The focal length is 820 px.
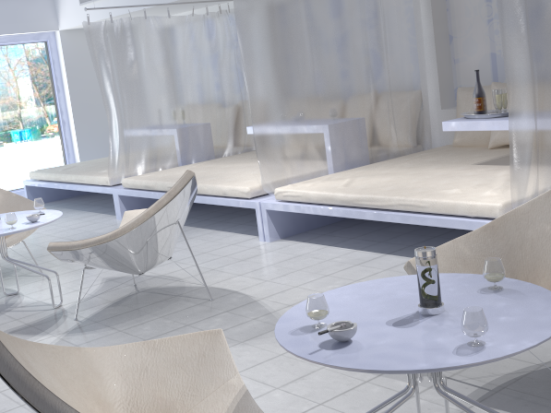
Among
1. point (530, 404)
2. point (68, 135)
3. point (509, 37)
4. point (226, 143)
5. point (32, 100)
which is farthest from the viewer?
point (32, 100)

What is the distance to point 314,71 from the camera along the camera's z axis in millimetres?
6231

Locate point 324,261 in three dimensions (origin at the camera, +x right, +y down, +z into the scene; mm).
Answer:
(312, 349, 5237)

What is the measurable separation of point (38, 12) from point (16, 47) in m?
1.84

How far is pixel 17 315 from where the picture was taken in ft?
16.0

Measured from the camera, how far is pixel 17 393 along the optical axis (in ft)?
6.50

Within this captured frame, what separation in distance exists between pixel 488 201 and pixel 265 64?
2150mm

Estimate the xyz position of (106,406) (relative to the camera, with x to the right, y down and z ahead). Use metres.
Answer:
(-0.49, 0.58, 2.39)

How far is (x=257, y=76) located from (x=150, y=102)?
2.26 meters

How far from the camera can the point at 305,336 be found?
2300 millimetres

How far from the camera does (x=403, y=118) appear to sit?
6898 millimetres

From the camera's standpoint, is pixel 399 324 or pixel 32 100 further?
pixel 32 100

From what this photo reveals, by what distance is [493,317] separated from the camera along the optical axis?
2.26 meters

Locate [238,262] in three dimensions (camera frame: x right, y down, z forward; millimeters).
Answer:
(-247, 372, 5498)

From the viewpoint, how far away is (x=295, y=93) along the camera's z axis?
20.1 ft

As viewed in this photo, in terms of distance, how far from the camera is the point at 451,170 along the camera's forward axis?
223 inches

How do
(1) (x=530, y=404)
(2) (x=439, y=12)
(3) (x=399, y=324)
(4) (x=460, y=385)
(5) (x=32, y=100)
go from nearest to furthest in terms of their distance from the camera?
(3) (x=399, y=324), (1) (x=530, y=404), (4) (x=460, y=385), (2) (x=439, y=12), (5) (x=32, y=100)

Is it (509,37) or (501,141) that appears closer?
(509,37)

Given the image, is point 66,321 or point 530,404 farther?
point 66,321

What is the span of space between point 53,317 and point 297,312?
2.62 m

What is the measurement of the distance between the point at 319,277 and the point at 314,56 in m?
2.06

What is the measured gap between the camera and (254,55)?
5.82 meters

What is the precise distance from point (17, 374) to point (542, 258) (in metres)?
2.15
